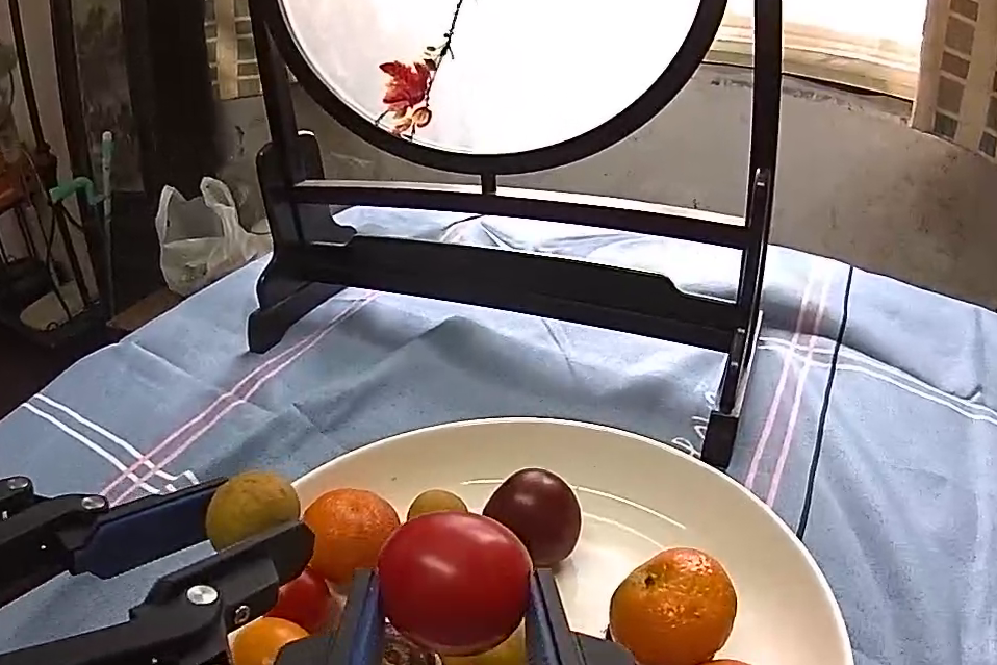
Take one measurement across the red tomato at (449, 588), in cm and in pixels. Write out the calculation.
Real size ≈ 2.8 cm
Edge pixels: (416, 643), (492, 520)
Size in pixels = √((492 − 416)² + (643 − 520)²) = 145 px
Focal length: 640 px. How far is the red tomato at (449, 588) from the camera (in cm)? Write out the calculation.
Distance = focal length × real size ÷ size in pixels = 640 × 2.8 ÷ 145 = 12.4 cm
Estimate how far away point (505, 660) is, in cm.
20.5
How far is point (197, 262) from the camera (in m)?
1.168
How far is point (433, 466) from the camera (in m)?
0.309
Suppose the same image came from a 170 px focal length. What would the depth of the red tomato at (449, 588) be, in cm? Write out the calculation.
Distance = focal length × real size ÷ size in pixels = 170 × 2.8 ÷ 145 = 3.3 cm
